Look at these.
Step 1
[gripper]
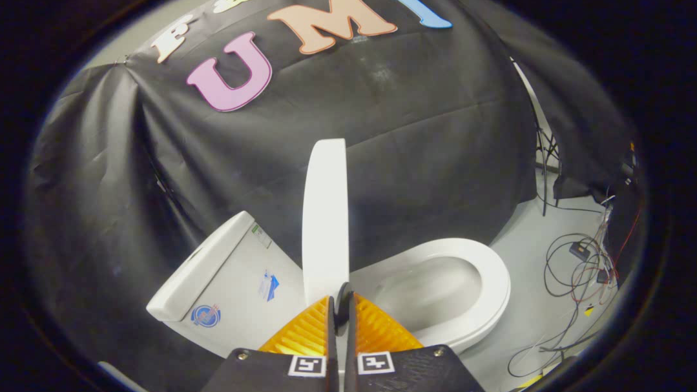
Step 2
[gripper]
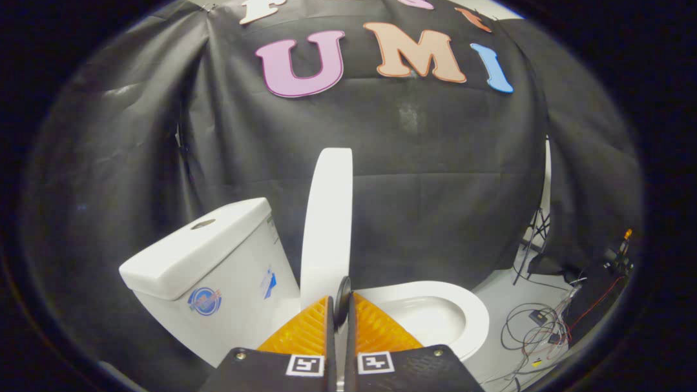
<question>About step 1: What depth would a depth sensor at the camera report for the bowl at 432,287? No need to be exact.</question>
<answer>Estimated at 18 inches.</answer>
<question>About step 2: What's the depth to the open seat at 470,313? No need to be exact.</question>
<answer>14 inches, roughly.</answer>
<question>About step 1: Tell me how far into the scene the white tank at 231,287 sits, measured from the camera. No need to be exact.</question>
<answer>It's about 11 inches away.</answer>
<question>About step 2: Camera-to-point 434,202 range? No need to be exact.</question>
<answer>Looks like 28 inches.</answer>
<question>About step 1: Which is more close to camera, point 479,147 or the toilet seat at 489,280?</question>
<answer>The toilet seat at 489,280 sits closer.</answer>
